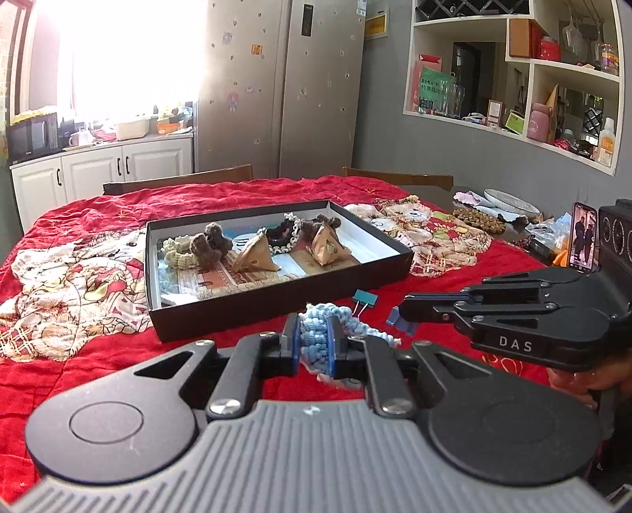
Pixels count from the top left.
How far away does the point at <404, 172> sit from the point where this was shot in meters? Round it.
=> about 1.46 m
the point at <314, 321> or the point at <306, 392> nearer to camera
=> the point at <314, 321>
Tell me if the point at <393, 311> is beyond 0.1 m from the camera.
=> yes
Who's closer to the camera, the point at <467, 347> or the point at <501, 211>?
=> the point at <467, 347>
